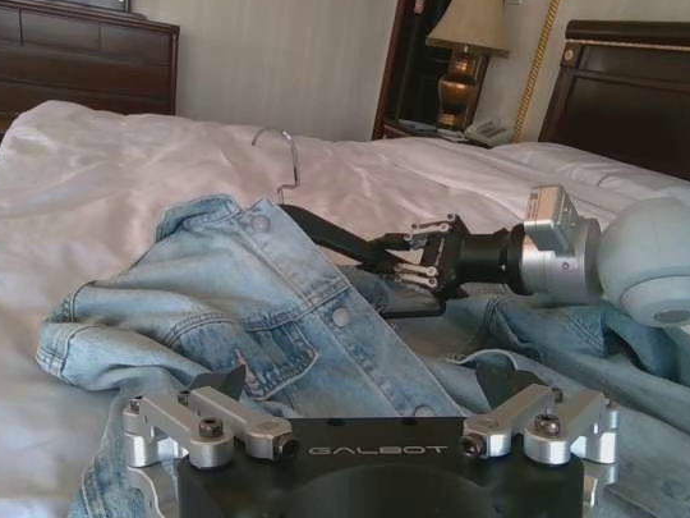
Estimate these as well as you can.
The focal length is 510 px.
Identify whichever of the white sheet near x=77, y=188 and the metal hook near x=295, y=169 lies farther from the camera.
I'd go with the metal hook.
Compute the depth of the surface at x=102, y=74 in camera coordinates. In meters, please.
Approximately 2.71 m.
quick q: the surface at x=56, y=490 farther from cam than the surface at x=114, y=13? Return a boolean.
False
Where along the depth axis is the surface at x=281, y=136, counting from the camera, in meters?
I'd estimate 1.61 m.
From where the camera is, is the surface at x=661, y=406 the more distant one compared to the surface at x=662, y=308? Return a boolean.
True
